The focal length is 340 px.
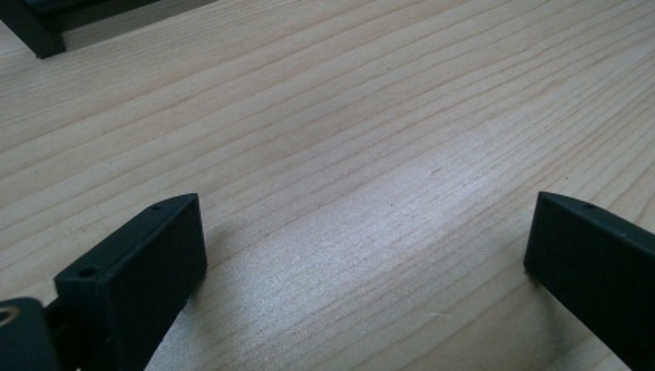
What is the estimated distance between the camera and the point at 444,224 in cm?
9.2

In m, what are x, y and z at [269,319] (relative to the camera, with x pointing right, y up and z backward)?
(-0.014, -0.032, -0.081)

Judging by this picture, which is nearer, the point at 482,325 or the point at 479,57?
the point at 482,325

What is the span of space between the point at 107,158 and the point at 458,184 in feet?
0.347

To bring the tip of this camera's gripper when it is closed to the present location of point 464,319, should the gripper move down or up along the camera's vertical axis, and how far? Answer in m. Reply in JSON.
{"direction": "down", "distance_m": 0.025}

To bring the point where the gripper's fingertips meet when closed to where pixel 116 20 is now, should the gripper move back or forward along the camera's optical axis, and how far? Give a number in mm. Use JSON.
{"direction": "forward", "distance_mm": 18}

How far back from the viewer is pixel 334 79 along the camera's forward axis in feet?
0.383

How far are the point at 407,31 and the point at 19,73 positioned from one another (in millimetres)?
142

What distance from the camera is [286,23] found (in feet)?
0.428

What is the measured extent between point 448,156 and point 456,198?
0.046ft

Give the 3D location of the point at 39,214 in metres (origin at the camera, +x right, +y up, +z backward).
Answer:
(-0.081, -0.008, -0.094)

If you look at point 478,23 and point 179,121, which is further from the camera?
point 478,23

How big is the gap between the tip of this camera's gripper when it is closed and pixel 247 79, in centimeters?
5.8

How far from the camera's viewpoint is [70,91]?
0.376 feet

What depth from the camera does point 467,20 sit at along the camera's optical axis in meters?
0.131

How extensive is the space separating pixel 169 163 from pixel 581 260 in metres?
0.107

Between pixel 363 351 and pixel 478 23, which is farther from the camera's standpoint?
pixel 478 23

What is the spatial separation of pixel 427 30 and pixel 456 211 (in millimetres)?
76

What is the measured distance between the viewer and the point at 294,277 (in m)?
0.085

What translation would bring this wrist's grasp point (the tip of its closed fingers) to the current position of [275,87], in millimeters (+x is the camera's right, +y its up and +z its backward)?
(-27, 41, -2)

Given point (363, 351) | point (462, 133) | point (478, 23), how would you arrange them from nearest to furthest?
point (363, 351)
point (462, 133)
point (478, 23)

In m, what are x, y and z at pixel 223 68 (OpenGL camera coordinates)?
(-0.037, 0.042, -0.120)

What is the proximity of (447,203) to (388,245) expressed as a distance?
0.021 metres

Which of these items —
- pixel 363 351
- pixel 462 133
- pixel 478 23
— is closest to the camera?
pixel 363 351

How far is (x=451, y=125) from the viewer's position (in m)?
0.107

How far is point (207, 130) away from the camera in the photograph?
0.351 ft

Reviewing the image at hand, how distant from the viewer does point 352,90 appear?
0.376 ft
